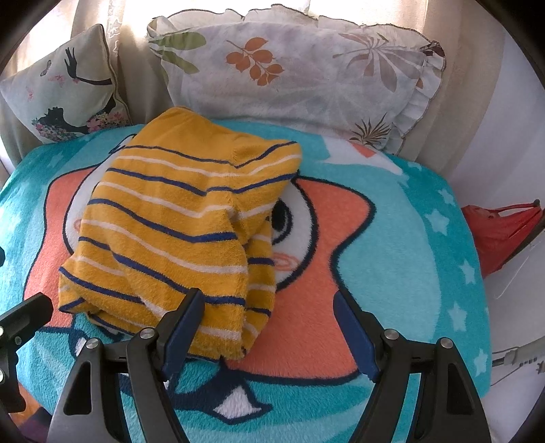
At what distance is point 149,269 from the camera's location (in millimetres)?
124

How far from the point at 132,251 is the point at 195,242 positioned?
49mm

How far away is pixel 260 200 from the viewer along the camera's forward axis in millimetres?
166

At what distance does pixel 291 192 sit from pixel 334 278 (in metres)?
0.119

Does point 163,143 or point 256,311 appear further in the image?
point 163,143

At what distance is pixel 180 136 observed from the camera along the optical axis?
0.225m

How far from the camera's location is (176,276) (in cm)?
12.7

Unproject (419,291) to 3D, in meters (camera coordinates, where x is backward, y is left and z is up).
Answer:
(-0.207, -0.185, -0.072)

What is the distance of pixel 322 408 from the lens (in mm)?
135

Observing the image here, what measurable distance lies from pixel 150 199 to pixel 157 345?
0.440ft

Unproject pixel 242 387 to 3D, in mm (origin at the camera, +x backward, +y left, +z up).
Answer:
(-140, 23, -129)

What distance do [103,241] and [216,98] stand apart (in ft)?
0.924

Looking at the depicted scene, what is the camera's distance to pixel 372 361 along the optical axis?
0.198 feet

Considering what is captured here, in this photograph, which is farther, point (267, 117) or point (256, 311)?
point (267, 117)

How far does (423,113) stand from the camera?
0.263m

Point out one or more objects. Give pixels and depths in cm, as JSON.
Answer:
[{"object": "leaf-print pillow", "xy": [306, 68], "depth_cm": 23.1}]

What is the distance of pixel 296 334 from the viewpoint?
172 mm

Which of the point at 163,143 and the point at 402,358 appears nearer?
the point at 402,358
